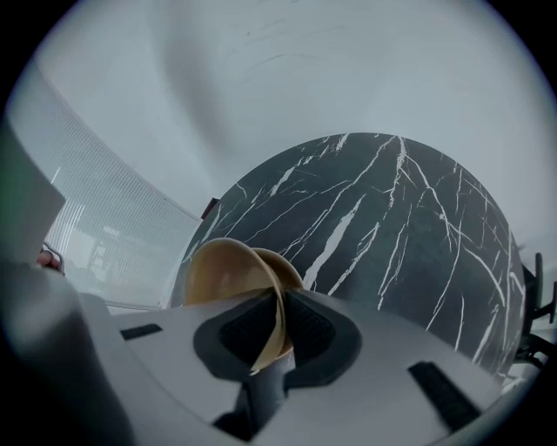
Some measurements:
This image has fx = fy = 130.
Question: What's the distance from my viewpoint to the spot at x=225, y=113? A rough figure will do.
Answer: It's 13 inches away.

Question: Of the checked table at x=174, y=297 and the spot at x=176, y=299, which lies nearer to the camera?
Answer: No checked table in view, so I can't say.

